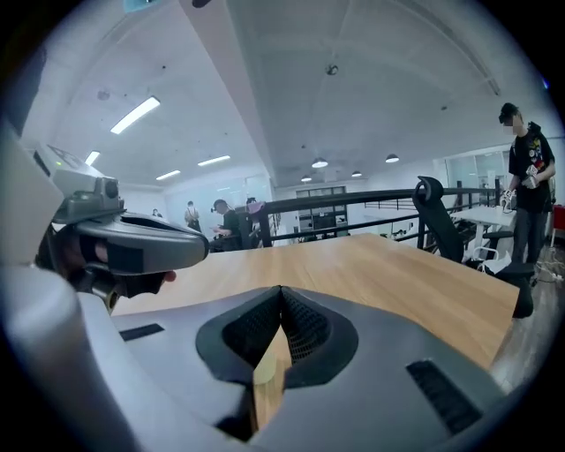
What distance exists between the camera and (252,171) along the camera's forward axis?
536.4 cm

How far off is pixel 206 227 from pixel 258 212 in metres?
5.656

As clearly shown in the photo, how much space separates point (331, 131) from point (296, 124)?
1261mm

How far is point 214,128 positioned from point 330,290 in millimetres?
4545

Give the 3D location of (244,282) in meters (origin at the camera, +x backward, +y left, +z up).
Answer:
(-0.418, 0.130, -0.202)

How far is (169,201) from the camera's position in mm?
5300

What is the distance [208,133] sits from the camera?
327.3 cm

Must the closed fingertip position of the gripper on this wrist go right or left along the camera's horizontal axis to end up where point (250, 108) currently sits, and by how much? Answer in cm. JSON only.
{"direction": "left", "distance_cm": 38.3}

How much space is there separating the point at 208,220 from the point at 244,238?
5.421 meters

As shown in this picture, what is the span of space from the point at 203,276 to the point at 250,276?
0.208 metres

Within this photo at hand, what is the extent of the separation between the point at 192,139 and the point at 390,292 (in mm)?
5128

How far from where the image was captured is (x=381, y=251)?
0.488m

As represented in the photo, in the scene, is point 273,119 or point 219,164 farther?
point 219,164

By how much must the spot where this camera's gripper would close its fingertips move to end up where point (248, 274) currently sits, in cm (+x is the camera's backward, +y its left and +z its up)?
(-37.0, 12.5, -14.0)

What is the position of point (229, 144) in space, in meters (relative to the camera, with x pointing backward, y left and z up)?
(-4.064, 1.896, 2.744)

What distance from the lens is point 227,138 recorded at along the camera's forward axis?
3719 millimetres

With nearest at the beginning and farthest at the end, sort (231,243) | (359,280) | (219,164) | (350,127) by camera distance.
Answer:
(359,280) < (231,243) < (350,127) < (219,164)

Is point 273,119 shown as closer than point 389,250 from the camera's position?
No

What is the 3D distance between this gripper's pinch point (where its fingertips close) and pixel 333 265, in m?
0.411

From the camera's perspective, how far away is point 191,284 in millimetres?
414

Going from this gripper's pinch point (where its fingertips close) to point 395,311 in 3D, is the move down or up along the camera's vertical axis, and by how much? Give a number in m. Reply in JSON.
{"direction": "down", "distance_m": 0.130}

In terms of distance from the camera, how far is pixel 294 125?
133.56 inches

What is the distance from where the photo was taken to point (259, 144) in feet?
7.511

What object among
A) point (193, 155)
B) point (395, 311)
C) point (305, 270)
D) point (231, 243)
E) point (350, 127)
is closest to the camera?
point (395, 311)

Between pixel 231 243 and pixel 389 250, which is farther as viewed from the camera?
pixel 231 243

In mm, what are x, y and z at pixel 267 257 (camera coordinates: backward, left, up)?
(-633, 80, -167)

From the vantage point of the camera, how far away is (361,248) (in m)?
0.558
